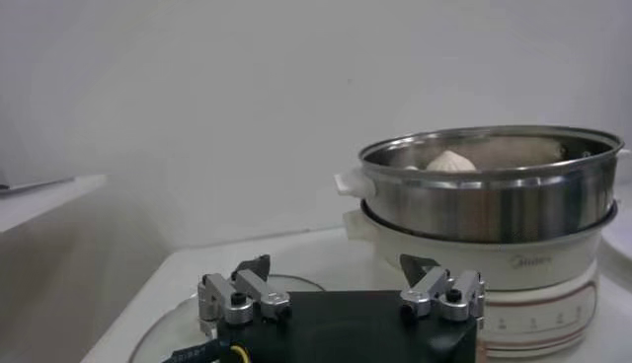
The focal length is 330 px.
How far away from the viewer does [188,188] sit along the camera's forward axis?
0.72 metres

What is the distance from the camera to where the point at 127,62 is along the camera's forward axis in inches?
25.24

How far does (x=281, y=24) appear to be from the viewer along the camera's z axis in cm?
64.8

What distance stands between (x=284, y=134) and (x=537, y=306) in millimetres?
534

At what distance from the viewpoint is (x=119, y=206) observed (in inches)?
28.26

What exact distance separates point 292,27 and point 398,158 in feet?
1.16

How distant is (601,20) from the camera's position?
0.70 meters

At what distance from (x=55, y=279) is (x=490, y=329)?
889 millimetres

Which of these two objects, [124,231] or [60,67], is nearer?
[60,67]

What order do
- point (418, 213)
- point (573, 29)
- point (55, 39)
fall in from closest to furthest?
point (418, 213)
point (55, 39)
point (573, 29)

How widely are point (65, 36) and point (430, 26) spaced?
28.38 inches

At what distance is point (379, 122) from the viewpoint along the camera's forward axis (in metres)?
0.72

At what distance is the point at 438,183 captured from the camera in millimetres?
314

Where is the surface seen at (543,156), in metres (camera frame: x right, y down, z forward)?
(0.329, -0.044, 0.468)

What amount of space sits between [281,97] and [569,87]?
64.7 cm

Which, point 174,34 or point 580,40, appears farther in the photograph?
point 580,40

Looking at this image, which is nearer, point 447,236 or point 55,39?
point 447,236

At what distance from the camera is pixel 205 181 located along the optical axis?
719mm

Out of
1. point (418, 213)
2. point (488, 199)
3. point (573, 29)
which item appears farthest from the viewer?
point (573, 29)

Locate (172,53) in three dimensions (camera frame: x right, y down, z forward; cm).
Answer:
(-28.6, -26.5, 64.4)

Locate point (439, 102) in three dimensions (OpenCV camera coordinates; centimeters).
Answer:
(27.3, -18.7, 71.6)

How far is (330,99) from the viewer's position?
2.278ft

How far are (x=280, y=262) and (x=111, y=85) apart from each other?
49.3 centimetres
